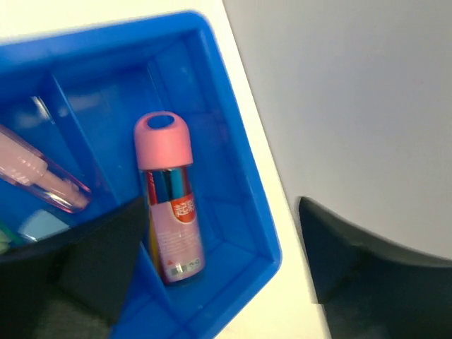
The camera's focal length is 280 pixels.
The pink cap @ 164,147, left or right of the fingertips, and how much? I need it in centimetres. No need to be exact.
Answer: Best guess: 4 cm left.
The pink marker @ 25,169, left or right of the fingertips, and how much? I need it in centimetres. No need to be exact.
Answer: Best guess: 12 cm left.
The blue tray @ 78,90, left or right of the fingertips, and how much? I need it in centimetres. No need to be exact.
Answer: Best guess: 11 cm left.
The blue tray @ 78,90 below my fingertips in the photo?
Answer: No.
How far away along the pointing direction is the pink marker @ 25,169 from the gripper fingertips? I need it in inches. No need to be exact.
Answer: The pink marker @ 25,169 is 1 in ahead.
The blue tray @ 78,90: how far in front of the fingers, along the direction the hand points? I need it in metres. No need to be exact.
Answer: Roughly 0.09 m.
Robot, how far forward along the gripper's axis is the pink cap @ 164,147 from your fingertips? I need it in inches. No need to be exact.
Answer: About 2 in.
